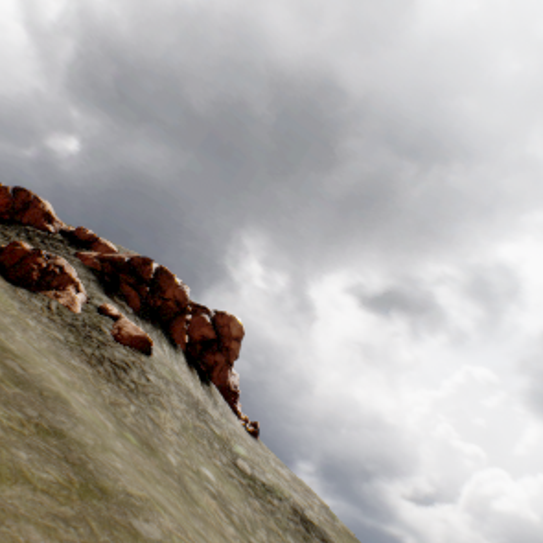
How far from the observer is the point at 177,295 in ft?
163

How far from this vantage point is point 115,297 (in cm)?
4497

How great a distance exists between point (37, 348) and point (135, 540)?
1482cm

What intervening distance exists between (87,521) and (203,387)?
37.5 meters

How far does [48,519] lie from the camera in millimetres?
13845

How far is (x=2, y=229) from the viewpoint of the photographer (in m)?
45.5

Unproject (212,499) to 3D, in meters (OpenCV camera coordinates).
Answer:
(-2.82, 10.83, 28.11)

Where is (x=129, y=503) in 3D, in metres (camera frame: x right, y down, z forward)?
(-4.22, 6.89, 17.56)

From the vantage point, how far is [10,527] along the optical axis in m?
12.5

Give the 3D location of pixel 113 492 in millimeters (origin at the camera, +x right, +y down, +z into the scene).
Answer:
(-4714, 6558, 17547)

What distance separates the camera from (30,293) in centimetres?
3636

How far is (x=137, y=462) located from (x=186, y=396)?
15.5 metres

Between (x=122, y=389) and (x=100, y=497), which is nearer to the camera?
(x=100, y=497)

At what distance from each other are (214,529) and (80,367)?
11511mm

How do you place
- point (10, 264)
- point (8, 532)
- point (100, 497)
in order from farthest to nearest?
point (10, 264) > point (100, 497) > point (8, 532)

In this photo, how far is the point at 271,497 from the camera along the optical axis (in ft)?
116

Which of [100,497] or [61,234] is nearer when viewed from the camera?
[100,497]

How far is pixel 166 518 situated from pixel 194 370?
32413mm

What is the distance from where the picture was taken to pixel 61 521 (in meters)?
14.2

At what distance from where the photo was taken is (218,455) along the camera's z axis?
114ft

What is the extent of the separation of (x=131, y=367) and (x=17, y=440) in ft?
60.8

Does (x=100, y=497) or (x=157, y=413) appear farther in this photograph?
(x=157, y=413)

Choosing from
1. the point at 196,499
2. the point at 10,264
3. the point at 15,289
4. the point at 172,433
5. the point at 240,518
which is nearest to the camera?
the point at 196,499
